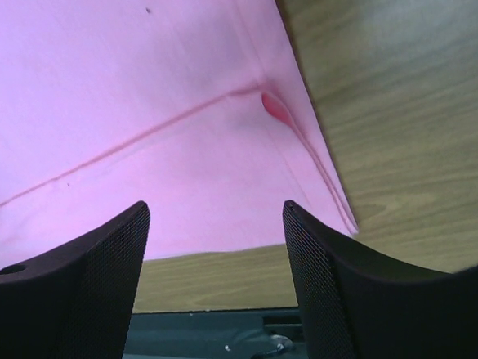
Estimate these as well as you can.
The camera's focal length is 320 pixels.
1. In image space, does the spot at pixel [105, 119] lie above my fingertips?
yes
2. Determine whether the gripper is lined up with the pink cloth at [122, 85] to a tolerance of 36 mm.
no
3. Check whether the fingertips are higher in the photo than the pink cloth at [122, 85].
no
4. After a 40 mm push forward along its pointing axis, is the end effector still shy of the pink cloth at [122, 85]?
yes
